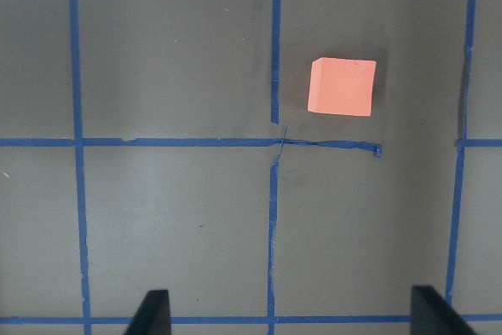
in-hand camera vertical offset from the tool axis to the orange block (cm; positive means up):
+10.5
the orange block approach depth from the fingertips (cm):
27.7
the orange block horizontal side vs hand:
right
